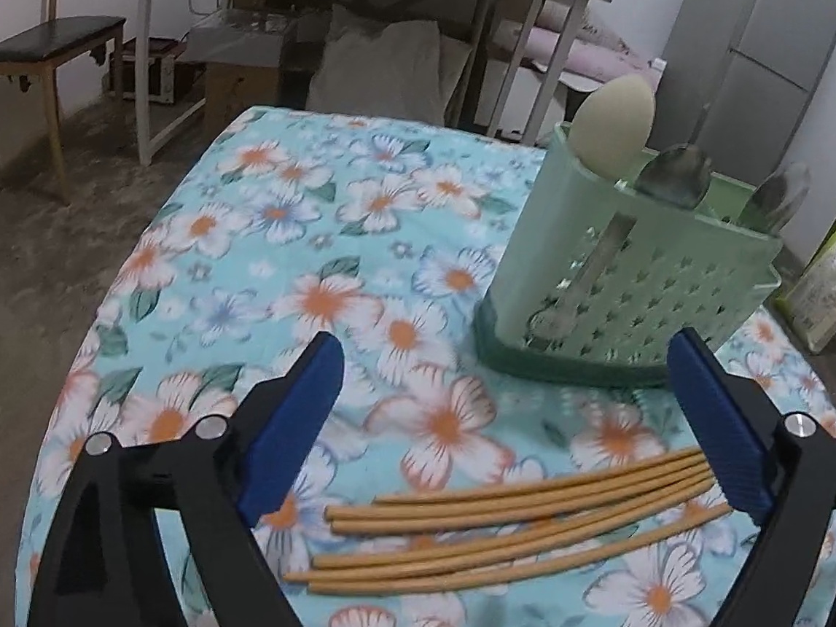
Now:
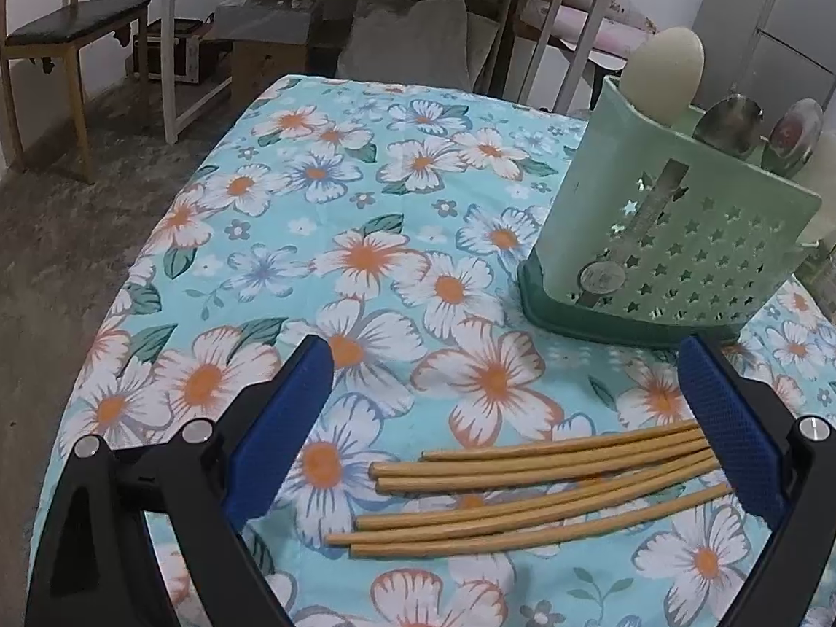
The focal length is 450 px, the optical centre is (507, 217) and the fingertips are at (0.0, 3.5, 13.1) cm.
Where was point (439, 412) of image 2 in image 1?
[392, 456]
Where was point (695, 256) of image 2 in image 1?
[647, 303]
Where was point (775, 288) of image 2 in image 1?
[739, 322]
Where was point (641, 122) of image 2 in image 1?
[587, 178]
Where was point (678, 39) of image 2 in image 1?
[628, 90]
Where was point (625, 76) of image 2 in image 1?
[575, 125]
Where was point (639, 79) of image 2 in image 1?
[587, 132]
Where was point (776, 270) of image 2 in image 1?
[735, 310]
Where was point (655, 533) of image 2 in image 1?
[606, 572]
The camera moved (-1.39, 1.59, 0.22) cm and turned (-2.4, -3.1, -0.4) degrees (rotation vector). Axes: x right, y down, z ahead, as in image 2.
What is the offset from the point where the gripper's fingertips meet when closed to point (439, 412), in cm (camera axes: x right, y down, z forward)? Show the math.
Match in image 1: (392, 456)
Lens distortion: too large to triangulate
Depth by eye ≈ 19.1 cm
Right of the camera ≈ -3.1 cm
Down from the camera ≈ 8.9 cm
From the fingertips = (right, down, depth) − fingertips = (-3.1, 8.9, 19.1) − (0.0, 3.5, 13.1) = (-3.1, 5.4, 6.0) cm
Would closing now pinch that exact spot? no
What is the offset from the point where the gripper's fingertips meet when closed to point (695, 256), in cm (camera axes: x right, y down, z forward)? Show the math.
Match in image 1: (647, 303)
Lens distortion: small
Corrected for the turn = (647, 303) rotated by (2.4, 3.1, 0.4) degrees = (673, 286)
Disparity in y = 286 − 256 = 30 px
Pixels from centre = 286 − 217 = 69 px
Depth = (focal length × move down − pixels from centre × move ahead) / disparity = (450 × 1.59 − 69 × 0.22) / 30 = (715.5 − 15.18) / 30 = 700.32 / 30 = 23.3 cm
Right of the camera ≈ 10.5 cm
Down from the camera ≈ 2.1 cm
From the fingertips = (right, down, depth) − fingertips = (10.5, 2.1, 23.3) − (0.0, 3.5, 13.1) = (10.5, -1.4, 10.2) cm
Would closing now pinch that exact spot? no
